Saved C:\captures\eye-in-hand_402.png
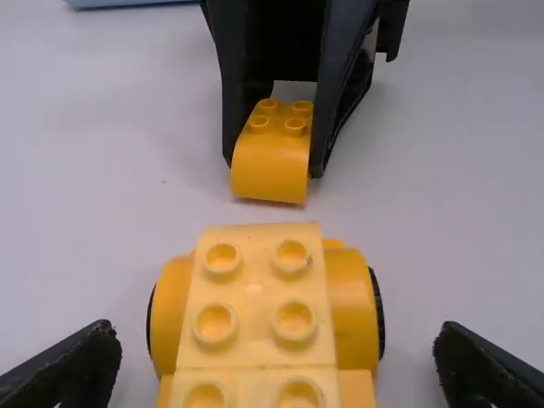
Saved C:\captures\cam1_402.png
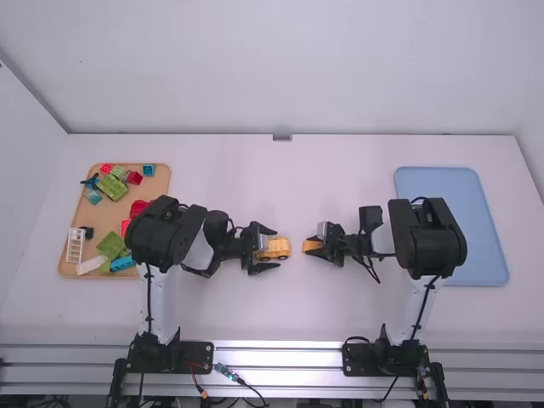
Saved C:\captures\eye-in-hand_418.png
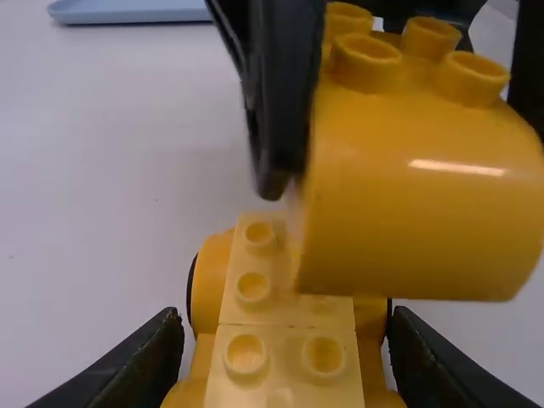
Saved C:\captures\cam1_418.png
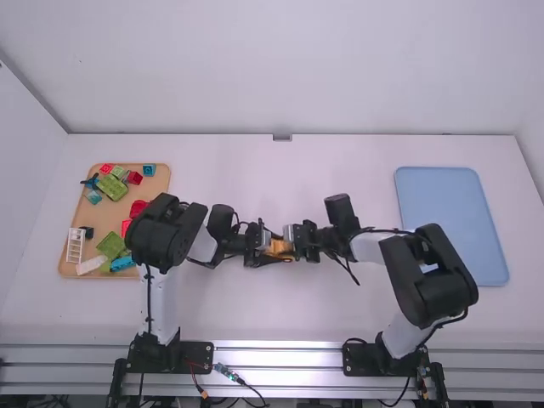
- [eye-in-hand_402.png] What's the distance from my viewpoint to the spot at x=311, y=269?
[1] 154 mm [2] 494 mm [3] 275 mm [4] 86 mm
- 4
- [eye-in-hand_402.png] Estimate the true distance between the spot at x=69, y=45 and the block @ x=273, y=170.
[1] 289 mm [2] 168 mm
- 1
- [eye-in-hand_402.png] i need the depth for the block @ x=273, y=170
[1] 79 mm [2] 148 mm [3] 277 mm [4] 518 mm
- 2
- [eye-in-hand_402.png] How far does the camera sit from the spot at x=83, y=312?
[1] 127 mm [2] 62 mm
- 1
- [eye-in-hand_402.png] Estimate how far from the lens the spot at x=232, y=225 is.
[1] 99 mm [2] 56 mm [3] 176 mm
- 1
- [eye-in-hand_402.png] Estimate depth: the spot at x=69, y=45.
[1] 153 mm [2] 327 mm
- 2
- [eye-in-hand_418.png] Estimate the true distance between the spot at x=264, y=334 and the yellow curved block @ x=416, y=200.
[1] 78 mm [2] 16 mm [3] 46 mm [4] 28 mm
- 3
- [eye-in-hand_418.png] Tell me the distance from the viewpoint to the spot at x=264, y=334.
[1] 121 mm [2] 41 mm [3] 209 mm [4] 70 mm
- 4
